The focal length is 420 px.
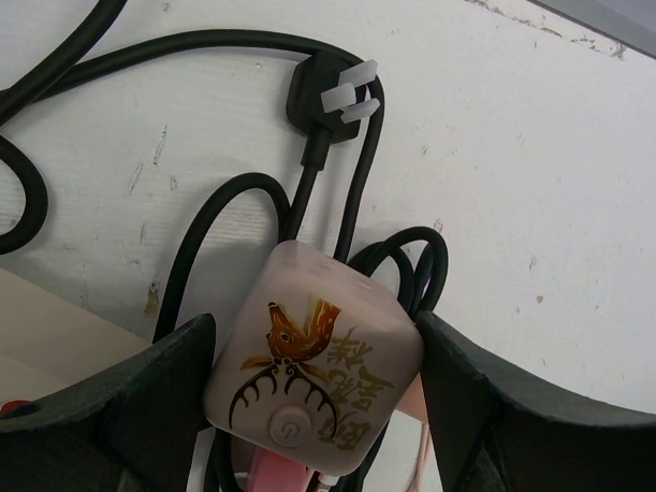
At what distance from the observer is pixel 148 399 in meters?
0.092

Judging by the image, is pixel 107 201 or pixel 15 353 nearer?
pixel 15 353

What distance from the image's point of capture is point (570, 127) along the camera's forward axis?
0.307 metres

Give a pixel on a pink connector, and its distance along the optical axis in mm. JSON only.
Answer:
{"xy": [275, 477], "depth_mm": 140}

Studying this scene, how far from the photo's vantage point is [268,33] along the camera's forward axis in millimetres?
196

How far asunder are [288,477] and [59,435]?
97mm

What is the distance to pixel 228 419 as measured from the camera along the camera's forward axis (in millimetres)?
122

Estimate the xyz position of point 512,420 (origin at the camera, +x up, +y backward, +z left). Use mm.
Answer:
(-30, -71, -32)

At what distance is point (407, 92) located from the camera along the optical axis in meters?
0.240

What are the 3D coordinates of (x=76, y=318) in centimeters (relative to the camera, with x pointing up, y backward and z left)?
(-2.4, -14.2, 8.4)

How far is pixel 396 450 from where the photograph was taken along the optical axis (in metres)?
0.242

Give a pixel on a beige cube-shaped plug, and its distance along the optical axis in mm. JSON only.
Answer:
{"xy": [312, 364], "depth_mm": 122}

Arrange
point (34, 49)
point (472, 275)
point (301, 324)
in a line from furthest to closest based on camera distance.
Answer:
point (472, 275), point (34, 49), point (301, 324)

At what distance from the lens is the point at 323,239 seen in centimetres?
21.8

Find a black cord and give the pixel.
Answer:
(186, 255)

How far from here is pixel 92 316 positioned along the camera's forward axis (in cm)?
14.6

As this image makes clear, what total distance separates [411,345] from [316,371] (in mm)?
30

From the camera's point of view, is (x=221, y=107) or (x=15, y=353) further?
(x=221, y=107)

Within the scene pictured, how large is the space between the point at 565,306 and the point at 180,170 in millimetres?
285

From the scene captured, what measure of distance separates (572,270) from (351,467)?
0.261 metres
